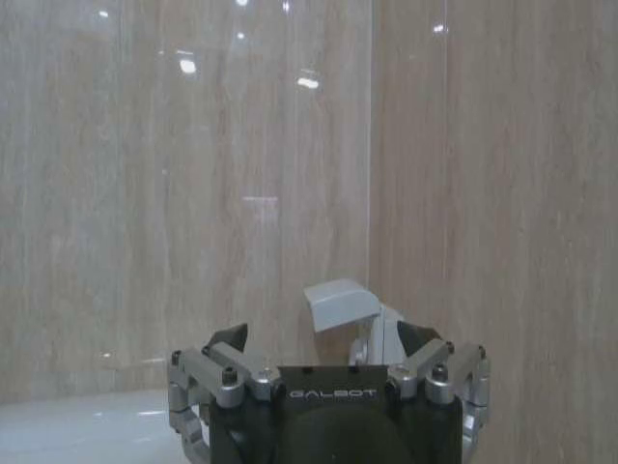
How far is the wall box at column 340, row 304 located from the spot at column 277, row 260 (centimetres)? Approximately 11.7 cm.
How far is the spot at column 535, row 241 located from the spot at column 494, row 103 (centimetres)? Approximately 10.3 cm.
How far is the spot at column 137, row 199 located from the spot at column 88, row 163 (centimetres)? Approximately 7.9 cm.
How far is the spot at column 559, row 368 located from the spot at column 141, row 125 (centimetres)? Approximately 55.2 cm.
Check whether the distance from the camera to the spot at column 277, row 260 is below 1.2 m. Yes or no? Yes.
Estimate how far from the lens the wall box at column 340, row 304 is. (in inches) Approximately 18.6 in.
